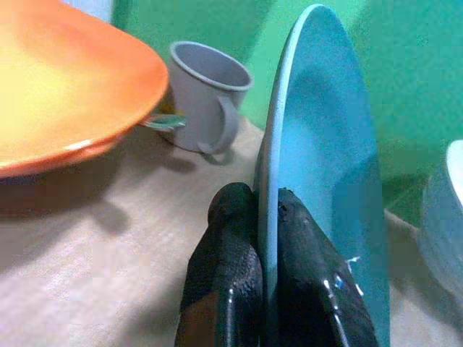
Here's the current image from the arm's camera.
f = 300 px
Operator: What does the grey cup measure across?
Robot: 6.4 centimetres.
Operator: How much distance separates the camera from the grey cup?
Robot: 24.8 centimetres.
